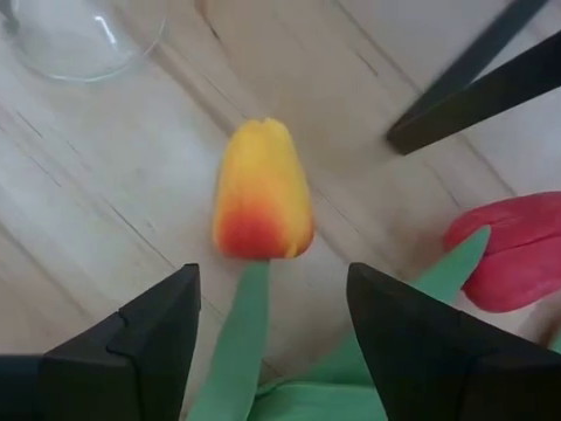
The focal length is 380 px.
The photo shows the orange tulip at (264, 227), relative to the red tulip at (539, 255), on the left.
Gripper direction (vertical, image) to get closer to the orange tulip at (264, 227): up.
